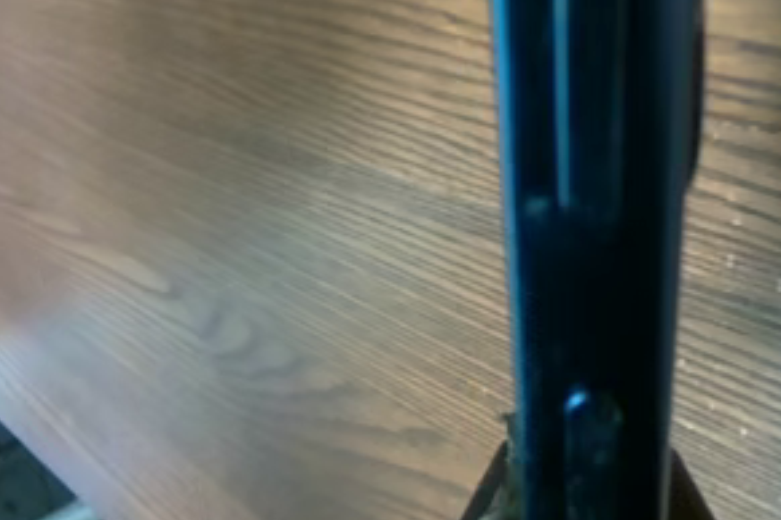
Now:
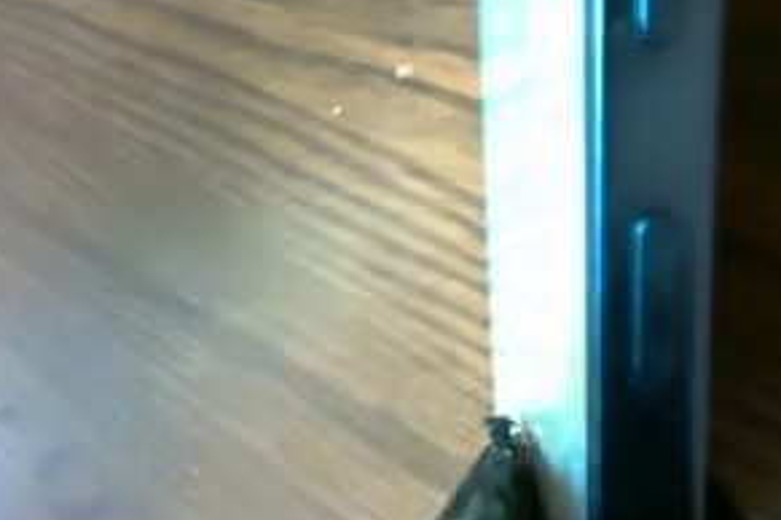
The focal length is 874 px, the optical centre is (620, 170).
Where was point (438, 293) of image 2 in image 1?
[474, 99]
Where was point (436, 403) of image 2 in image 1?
[480, 174]
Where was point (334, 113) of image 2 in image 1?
out of view
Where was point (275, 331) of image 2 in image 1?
[372, 158]
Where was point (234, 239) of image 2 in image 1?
[340, 99]
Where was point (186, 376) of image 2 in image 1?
[312, 212]
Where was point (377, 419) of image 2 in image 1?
[445, 200]
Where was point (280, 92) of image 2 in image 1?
out of view
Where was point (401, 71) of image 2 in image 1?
out of view
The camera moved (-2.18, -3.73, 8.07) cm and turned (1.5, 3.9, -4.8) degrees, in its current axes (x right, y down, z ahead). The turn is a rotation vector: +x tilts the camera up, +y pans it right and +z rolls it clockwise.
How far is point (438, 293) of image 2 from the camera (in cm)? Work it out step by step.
Match in image 1: (474, 99)
Lens distortion: small
With the camera's turn undone = (474, 99) rotated by (-1.5, -3.9, 4.8) degrees = (418, 107)
Disparity in y = 107 - 293 = -186 px
Pixels from centre = 107 - 170 = -63 px
Depth = (focal length * move down - pixels from centre * move ahead) / disparity = (874 * (-3.73) - (-63) * 8.07) / (-186) = (-3260.02 - (-508.41)) / (-186) = -2751.61 / (-186) = 14.8 cm
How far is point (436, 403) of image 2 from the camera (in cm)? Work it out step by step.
Match in image 1: (480, 174)
Lens distortion: small
With the camera's turn undone = (480, 174) rotated by (-1.5, -3.9, 4.8) degrees = (417, 183)
Disparity in y = 183 - 403 = -220 px
Pixels from centre = 183 - 170 = 13 px
Depth = (focal length * move down - pixels from centre * move ahead) / disparity = (874 * (-3.73) - 13 * 8.07) / (-220) = (-3260.02 - 104.91) / (-220) = -3364.93 / (-220) = 15.3 cm
